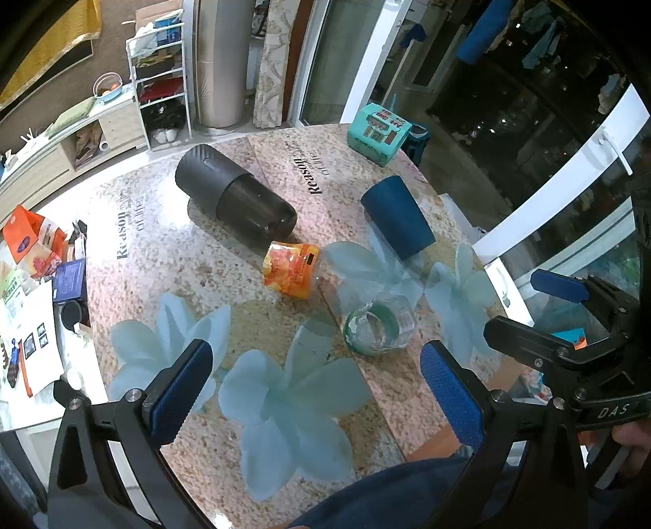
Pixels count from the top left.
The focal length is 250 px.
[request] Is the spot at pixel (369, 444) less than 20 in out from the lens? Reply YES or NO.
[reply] YES
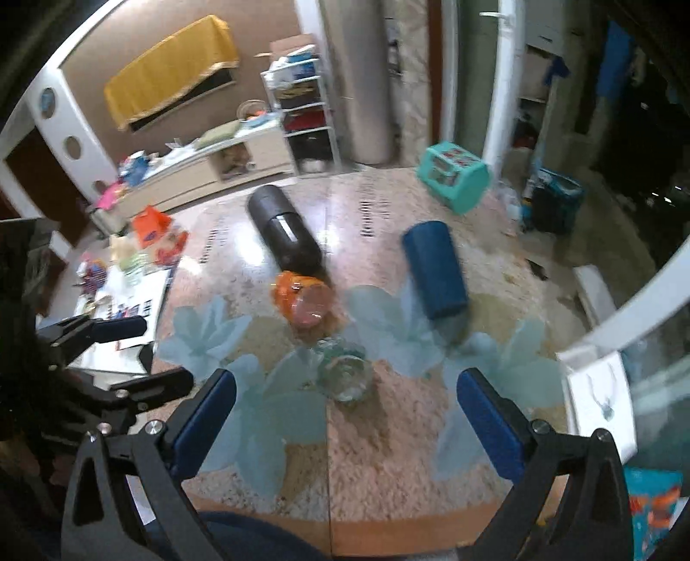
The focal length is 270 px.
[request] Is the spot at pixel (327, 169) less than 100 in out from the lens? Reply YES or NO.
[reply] YES
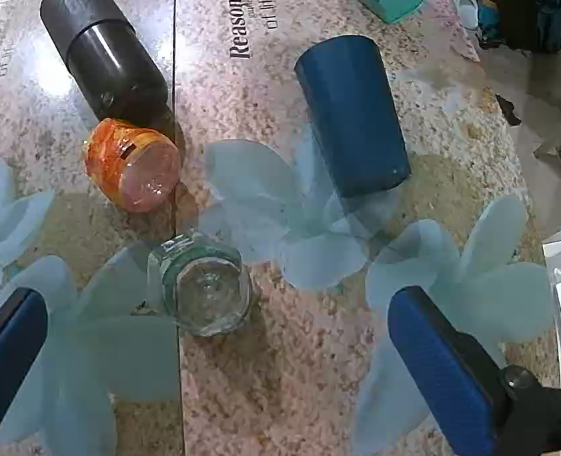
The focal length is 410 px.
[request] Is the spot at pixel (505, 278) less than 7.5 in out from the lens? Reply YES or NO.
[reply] NO
